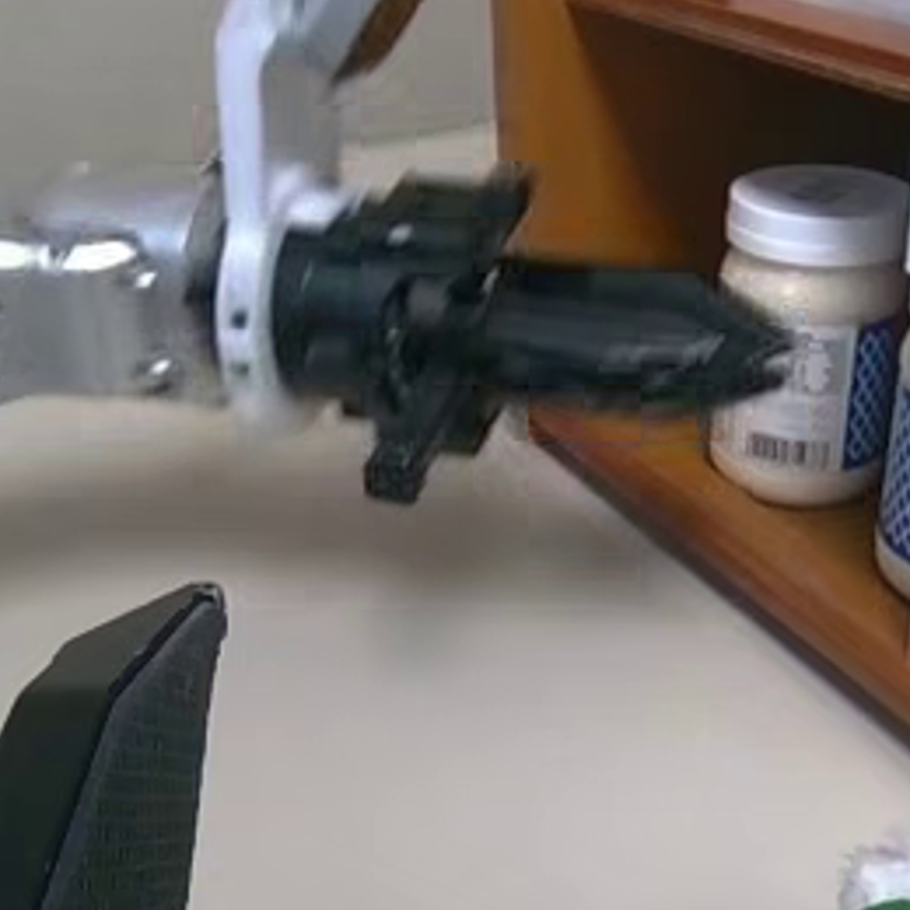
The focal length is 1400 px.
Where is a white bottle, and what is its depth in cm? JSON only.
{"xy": [820, 236], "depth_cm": 35.5}
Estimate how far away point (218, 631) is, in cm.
10.9
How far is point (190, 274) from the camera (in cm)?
33.1
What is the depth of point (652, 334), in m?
0.318
